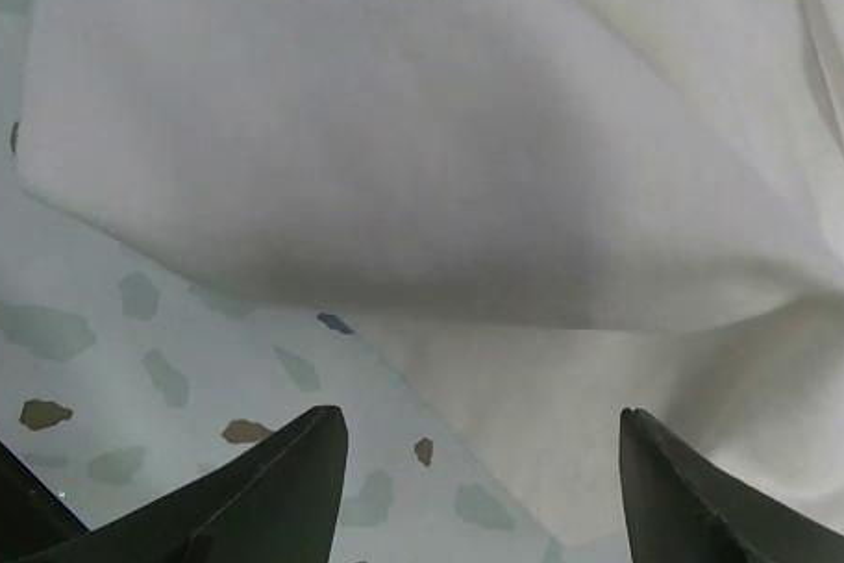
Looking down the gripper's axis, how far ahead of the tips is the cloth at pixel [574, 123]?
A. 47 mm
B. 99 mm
A

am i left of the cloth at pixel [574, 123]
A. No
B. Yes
B

